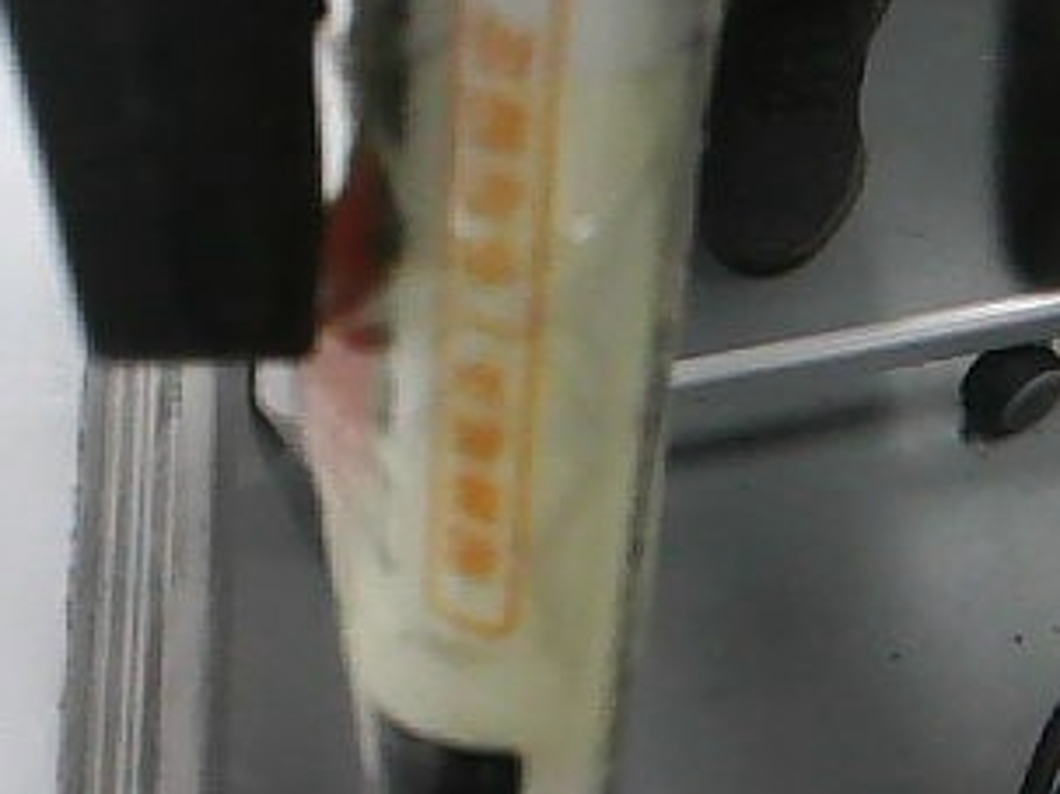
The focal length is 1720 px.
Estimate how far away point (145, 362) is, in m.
0.08
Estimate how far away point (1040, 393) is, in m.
1.07
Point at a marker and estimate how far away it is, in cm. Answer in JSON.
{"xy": [512, 463], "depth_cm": 8.4}
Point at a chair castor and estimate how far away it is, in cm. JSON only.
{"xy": [1012, 390], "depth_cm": 107.0}
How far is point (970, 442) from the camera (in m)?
1.09
